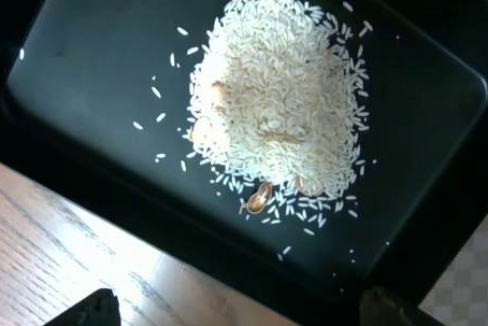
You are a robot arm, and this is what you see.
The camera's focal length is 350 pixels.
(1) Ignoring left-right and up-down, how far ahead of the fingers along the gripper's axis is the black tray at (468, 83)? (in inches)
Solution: approx. 5.6 inches
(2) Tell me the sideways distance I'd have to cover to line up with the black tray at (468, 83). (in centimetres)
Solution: 13.9 centimetres to the right
